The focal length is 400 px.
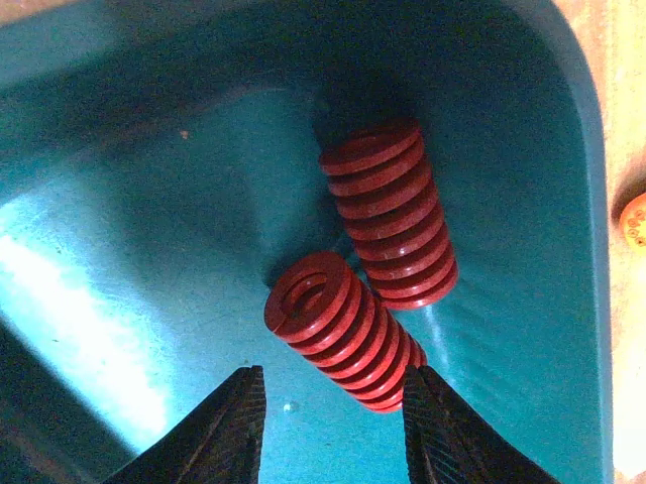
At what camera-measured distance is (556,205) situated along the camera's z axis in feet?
0.285

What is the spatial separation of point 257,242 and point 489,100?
0.242ft

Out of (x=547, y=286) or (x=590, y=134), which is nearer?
(x=590, y=134)

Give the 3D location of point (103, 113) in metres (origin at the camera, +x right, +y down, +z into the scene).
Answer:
(-0.052, -0.030, 0.089)

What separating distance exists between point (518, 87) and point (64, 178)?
0.104 meters

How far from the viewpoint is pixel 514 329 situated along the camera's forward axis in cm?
12.7

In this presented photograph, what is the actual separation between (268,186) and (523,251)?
7.3cm

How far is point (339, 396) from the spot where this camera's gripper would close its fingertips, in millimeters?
66

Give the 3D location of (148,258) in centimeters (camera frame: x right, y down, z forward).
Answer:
(-5.1, 0.3, 11.0)

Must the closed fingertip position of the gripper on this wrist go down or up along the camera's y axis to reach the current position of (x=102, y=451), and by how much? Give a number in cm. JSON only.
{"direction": "down", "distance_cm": 3.0}

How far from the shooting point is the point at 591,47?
0.155 meters

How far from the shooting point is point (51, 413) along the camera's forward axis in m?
0.110

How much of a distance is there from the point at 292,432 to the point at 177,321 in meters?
0.067

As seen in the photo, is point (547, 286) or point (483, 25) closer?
point (483, 25)

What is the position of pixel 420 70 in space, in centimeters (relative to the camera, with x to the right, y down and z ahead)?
(2.0, -4.0, 8.9)

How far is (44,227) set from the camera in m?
0.097

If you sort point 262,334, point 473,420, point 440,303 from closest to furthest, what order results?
1. point 473,420
2. point 262,334
3. point 440,303

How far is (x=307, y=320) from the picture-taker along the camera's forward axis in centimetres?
10.5

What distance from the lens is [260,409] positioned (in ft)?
0.310

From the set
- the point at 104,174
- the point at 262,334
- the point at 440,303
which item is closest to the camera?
the point at 104,174

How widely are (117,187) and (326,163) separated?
5.4cm

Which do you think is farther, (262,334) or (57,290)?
(262,334)

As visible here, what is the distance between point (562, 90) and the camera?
0.069 m

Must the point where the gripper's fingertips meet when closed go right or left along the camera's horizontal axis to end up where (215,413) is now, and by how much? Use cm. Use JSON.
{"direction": "left", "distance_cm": 2.1}

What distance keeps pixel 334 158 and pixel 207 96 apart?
36mm

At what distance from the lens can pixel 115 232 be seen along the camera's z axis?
0.104 m

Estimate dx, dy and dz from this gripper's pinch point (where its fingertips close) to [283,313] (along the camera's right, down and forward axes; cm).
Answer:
(-1.4, -1.5, 1.7)
